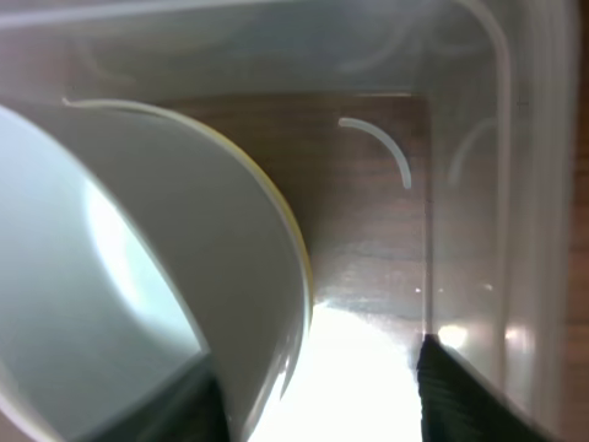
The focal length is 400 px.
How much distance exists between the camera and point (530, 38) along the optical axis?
0.442 ft

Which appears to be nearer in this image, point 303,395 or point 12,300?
point 12,300

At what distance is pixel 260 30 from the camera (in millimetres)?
158

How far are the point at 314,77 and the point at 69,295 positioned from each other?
12.2 cm

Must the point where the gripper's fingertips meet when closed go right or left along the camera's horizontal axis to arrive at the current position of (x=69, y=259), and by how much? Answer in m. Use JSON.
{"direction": "left", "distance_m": 0.089}

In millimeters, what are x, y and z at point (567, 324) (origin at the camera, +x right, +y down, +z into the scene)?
(107, 41, 147)

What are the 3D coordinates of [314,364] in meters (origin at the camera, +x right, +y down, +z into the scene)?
(0.009, 0.063, 0.175)

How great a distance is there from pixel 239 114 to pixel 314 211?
5.0 centimetres

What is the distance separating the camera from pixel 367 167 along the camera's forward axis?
0.512 feet

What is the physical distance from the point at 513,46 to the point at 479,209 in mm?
61

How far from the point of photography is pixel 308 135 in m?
0.16

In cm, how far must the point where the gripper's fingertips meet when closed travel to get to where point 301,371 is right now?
8.9

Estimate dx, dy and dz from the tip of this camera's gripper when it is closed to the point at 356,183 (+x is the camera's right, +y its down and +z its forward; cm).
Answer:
(1.7, -4.9, 6.4)

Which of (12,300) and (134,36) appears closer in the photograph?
(12,300)

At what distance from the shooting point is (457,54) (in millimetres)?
142

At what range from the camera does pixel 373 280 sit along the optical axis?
162 millimetres

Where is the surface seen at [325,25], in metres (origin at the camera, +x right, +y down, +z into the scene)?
(0.012, -0.075, 0.152)

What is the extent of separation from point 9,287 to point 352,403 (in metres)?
0.14

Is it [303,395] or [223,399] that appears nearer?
[223,399]

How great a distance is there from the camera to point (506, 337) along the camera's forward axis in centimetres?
15.3

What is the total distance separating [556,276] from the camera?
0.14m

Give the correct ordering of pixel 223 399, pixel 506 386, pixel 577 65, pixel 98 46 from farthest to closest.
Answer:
pixel 98 46 > pixel 506 386 > pixel 577 65 > pixel 223 399

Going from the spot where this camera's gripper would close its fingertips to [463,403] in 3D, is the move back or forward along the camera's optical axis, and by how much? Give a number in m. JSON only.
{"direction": "back", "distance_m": 0.030}

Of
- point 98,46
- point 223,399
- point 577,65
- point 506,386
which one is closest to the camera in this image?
point 223,399

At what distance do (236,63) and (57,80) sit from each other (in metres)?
0.08

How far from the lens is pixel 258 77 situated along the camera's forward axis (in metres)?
0.16

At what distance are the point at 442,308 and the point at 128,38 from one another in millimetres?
172
